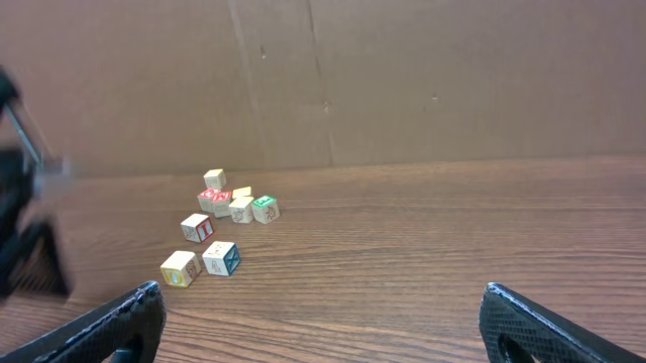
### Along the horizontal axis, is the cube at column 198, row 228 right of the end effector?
No

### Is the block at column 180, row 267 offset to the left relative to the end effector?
Yes

